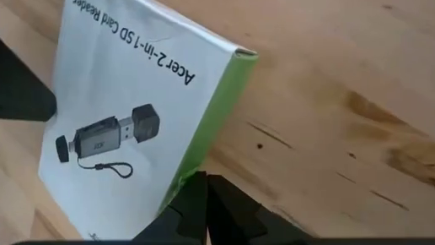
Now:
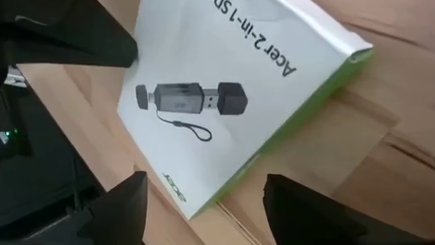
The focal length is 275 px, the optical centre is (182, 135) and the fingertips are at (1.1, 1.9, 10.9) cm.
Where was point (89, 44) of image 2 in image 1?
[8, 102]
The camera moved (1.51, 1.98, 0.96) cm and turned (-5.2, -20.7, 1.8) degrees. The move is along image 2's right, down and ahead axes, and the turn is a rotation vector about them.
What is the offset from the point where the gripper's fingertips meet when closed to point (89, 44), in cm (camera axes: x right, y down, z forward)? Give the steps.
Same point in image 1: (8, 102)
Lens distortion: small
Without the rotation = (8, 102) rotated by (5.2, 20.7, -1.8) degrees = (123, 86)
Parallax in y = 86 - 44 = 42 px
Pixels from centre = 86 - 135 = -49 px
Depth = (focal length * move down - pixels from centre * move ahead) / parallax = (275 * 1.98 - (-49) * 0.96) / 42 = (544.5 - (-47.04)) / 42 = 591.54 / 42 = 14.1 cm
Right of the camera = (x - centre x) * depth / focal length = (89 - 182) * 14.1 / 275 = -4.8 cm
Down from the camera = (y - centre y) * depth / focal length = (44 - 135) * 14.1 / 275 = -4.7 cm
From the fingertips = (right, down, depth) - fingertips = (-4.8, -4.7, 14.1) - (1.1, 1.9, 10.9) = (-5.9, -6.6, 3.2) cm
Between the fingers? no
